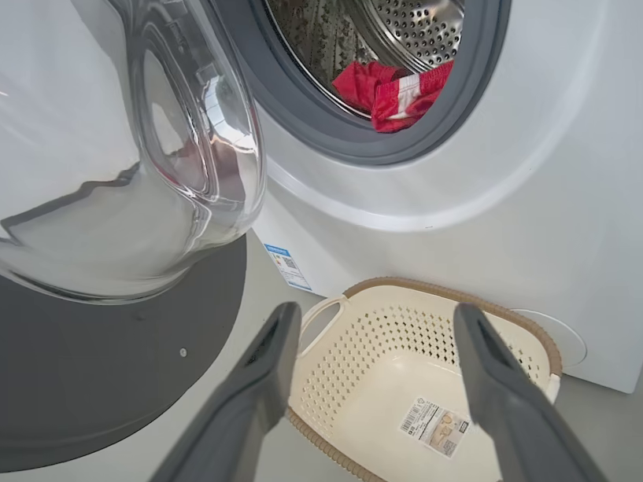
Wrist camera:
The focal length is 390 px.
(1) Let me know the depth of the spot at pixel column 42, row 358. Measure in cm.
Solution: The spot at pixel column 42, row 358 sits about 24 cm away.
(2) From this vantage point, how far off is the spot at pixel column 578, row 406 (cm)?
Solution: I'd estimate 42 cm.
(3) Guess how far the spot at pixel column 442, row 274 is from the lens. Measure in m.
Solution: It's about 0.45 m away.
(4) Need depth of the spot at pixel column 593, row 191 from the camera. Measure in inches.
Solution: Close to 11 in.
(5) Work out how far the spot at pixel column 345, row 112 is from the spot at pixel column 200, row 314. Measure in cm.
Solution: I'd say 29 cm.
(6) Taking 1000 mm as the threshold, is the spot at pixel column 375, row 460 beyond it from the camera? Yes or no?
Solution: No.
